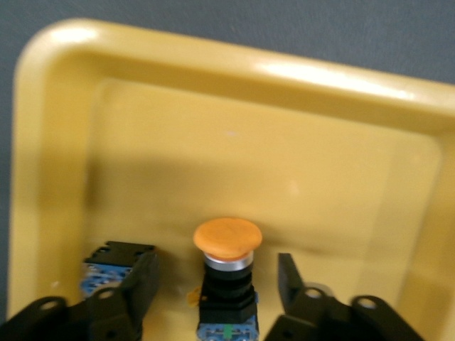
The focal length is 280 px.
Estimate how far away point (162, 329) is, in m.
0.197
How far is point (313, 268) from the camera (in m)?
0.185
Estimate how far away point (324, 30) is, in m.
0.162
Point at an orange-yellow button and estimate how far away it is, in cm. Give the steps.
Pixel: (226, 238)
Endpoints: (193, 239), (261, 239)
Span in pixels = 261 - 193 = 68 px
Real span: about 3.8 cm
Distance = focal length * real span / span in pixels = 280 * 3.8 / 68 = 15.6 cm
